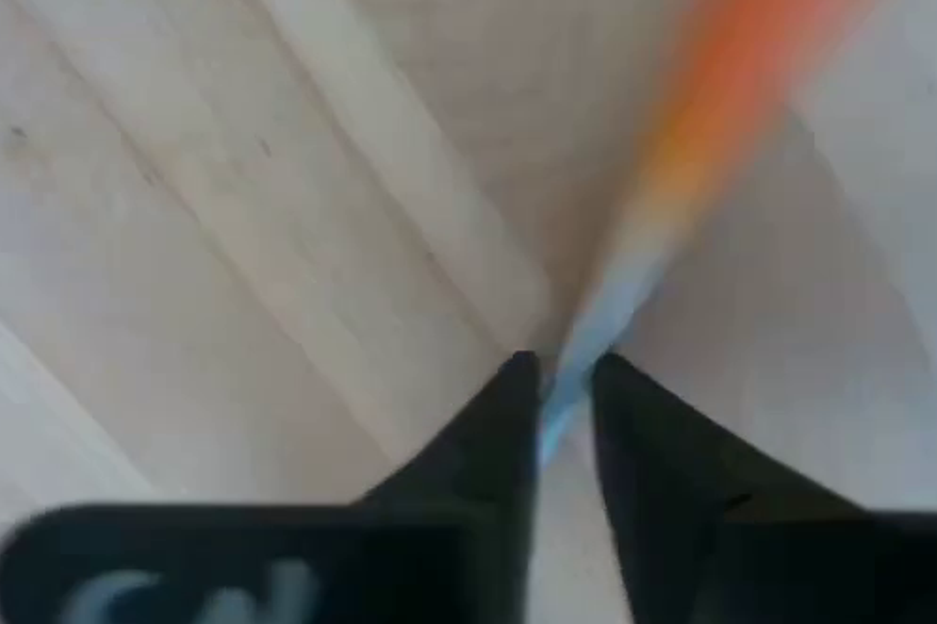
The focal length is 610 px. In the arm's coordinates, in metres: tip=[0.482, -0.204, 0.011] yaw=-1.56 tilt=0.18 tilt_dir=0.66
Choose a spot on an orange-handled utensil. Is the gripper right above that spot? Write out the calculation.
Orange-handled utensil: at (702, 140)
Where the gripper would land: (571, 390)
Error right in the image ≈ 0.018 m
Error up in the image ≈ 0.044 m
Image right, in the arm's axes = (cos(yaw), sin(yaw)) = (cos(-1.56), sin(-1.56)) = (0.011, -1.000)
Image up, in the arm's axes = (-sin(yaw), cos(yaw)) = (1.000, 0.011)
Move = error right * image right + error up * image up = 0.018 * (0.011, -1.000) + 0.044 * (1.000, 0.011) = (0.044, -0.018) m
New position = tip + move = (0.482, -0.204) + (0.044, -0.018) = (0.526, -0.222) m
Length of the move = sqrt(0.044^2 + (-0.018)^2) = 0.048 m
Lined up (within 0.02 m)? 0.048 >= 0.02, so no
